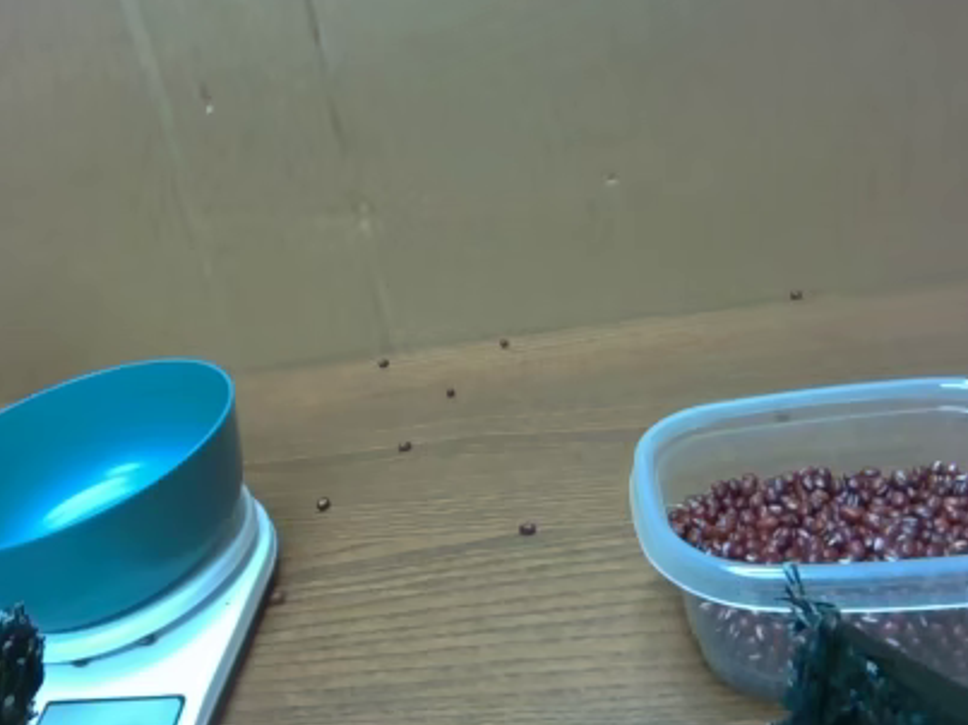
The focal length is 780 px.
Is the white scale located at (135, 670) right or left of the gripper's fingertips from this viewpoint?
left
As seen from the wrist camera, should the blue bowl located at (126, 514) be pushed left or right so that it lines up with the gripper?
right
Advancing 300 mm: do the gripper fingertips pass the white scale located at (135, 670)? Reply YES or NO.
YES
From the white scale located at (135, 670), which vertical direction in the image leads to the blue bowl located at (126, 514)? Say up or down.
up
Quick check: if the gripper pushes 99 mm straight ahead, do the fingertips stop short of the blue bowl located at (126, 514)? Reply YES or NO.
YES
